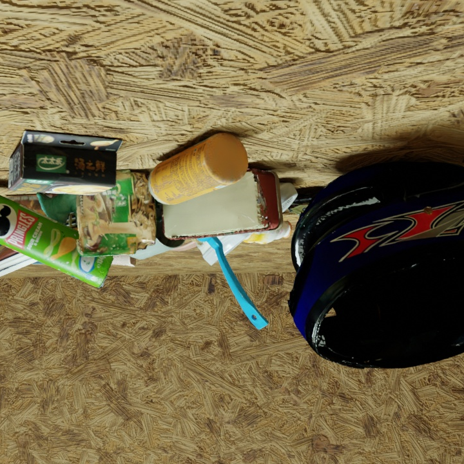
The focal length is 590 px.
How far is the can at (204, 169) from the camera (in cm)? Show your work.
Opposite edges: (151, 195), (245, 148)
Real size across the view ≈ 12.5 cm
Size in pixels = √((245 − 151)² + (195 − 148)²) = 105 px
Distance from the camera = focal length × real size ÷ size in pixels = 590 × 12.5 ÷ 105 = 70.2 cm
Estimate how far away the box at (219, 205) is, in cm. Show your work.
Opposite edges: (162, 210), (280, 198)
Real size across the view ≈ 16.8 cm
Size in pixels = √((280 − 162)² + (210 − 198)²) = 119 px
Distance from the camera = focal length × real size ÷ size in pixels = 590 × 16.8 ÷ 119 = 83.3 cm
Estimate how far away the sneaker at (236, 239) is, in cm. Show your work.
Opposite edges: (203, 258), (297, 194)
Real size across the view ≈ 18.7 cm
Size in pixels = √((297 − 203)² + (258 − 194)²) = 114 px
Distance from the camera = focal length × real size ÷ size in pixels = 590 × 18.7 ÷ 114 = 96.8 cm
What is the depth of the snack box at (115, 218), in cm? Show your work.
Opposite edges: (119, 171), (118, 254)
Real size across the view ≈ 12.3 cm
Size in pixels = √((119 − 118)² + (254 − 171)²) = 83 px
Distance from the camera = focal length × real size ÷ size in pixels = 590 × 12.3 ÷ 83 = 87.4 cm
